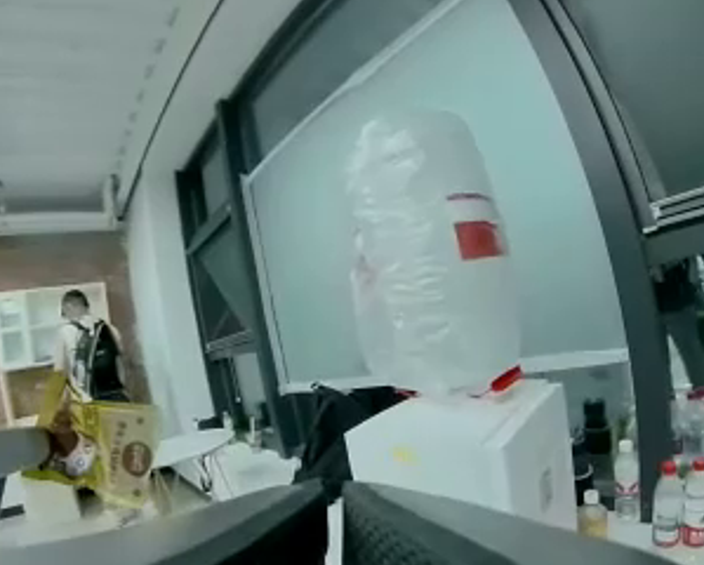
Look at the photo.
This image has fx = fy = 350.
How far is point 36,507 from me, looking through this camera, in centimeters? 191.9 cm
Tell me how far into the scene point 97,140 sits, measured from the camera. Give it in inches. 100.6 in
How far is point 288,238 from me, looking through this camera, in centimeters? 190.1 cm
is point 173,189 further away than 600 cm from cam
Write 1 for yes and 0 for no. 0
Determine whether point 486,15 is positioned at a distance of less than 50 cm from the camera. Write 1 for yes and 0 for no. 0
